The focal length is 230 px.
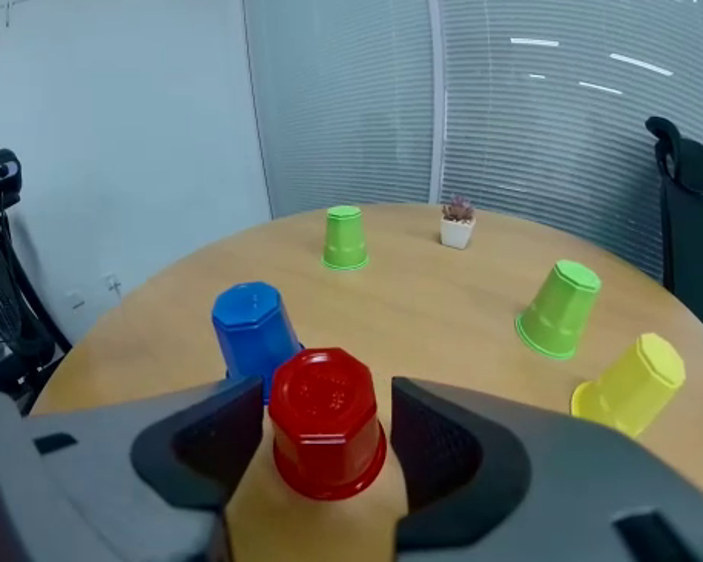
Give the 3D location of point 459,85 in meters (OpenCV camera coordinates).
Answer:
(0.374, -0.624, 0.584)

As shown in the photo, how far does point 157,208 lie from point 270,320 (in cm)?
148.1

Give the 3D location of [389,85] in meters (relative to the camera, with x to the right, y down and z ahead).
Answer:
(0.161, -0.723, 0.700)

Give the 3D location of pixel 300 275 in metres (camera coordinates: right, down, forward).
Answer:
(-0.071, -0.007, 0.313)

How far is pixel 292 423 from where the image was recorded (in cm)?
10.0

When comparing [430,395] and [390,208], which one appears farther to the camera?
[390,208]

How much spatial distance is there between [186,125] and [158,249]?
77.8cm

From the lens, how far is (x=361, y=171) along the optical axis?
0.964 metres

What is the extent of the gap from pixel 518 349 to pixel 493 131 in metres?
0.740

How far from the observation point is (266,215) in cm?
151.8

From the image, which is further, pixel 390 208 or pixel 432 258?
pixel 390 208

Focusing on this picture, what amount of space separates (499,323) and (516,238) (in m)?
0.285

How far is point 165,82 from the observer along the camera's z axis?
0.750 meters

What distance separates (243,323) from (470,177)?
2.845 feet

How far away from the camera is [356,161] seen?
3.123 feet

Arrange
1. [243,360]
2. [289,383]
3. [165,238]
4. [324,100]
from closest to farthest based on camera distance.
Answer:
[289,383], [243,360], [324,100], [165,238]

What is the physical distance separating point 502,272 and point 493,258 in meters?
0.041

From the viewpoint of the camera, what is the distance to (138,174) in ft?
2.933

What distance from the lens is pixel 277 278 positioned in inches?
12.09

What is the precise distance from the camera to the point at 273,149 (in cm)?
119.2

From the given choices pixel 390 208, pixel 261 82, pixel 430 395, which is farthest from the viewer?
pixel 261 82

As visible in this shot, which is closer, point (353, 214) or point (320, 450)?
point (320, 450)

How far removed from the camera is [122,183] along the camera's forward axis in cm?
84.7
